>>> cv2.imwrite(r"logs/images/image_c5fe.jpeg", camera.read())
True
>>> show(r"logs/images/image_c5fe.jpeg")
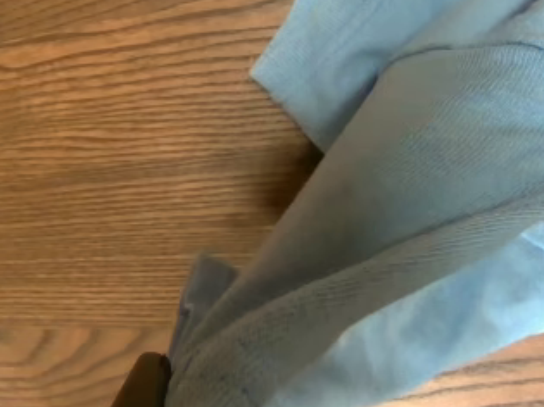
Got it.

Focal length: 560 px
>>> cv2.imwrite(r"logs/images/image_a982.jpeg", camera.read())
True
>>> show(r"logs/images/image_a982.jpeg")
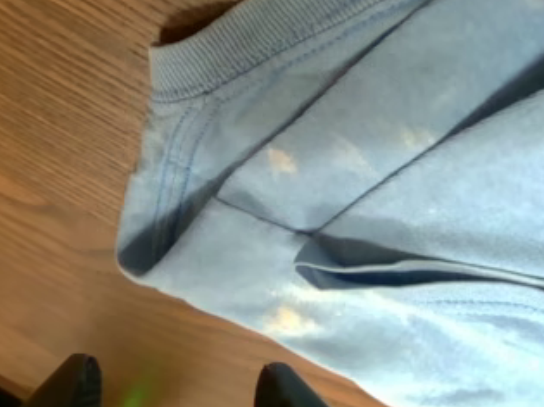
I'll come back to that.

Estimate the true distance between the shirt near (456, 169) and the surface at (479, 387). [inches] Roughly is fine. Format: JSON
{"value_in": 4}
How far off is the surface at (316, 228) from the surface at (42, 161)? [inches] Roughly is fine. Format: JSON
{"value_in": 4}
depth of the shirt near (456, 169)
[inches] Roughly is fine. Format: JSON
{"value_in": 7}
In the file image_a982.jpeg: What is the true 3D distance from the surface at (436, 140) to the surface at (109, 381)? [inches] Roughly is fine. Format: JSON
{"value_in": 9}
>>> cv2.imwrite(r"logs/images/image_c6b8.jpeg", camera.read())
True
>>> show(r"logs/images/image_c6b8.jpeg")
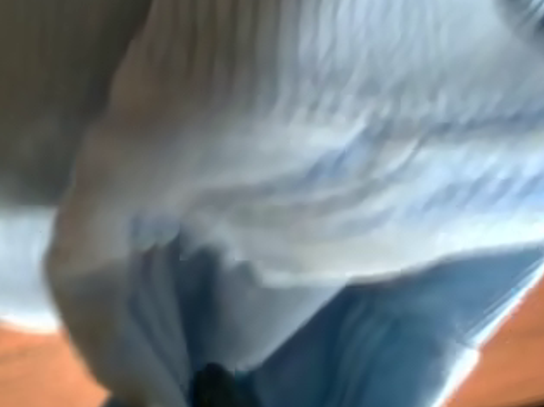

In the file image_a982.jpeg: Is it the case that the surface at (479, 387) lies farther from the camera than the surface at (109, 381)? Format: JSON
{"value": false}
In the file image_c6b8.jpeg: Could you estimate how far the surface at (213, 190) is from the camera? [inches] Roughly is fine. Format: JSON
{"value_in": 3}
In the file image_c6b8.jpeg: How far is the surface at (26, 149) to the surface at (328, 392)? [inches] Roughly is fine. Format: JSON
{"value_in": 3}
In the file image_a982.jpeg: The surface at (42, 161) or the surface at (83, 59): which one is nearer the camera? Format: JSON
{"value": "surface at (83, 59)"}
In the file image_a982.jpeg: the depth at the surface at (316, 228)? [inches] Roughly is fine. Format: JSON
{"value_in": 8}
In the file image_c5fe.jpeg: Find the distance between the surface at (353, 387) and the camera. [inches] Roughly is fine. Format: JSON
{"value_in": 11}
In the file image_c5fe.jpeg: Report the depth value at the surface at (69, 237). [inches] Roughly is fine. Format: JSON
{"value_in": 12}
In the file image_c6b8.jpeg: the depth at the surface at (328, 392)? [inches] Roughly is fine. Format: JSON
{"value_in": 4}
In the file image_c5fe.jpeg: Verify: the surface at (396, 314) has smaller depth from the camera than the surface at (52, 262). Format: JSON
{"value": true}
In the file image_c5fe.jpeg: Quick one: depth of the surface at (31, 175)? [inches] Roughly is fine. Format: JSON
{"value_in": 12}
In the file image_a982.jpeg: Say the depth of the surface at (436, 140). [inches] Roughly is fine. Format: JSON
{"value_in": 7}
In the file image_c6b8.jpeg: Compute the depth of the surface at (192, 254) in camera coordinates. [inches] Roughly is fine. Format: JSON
{"value_in": 3}
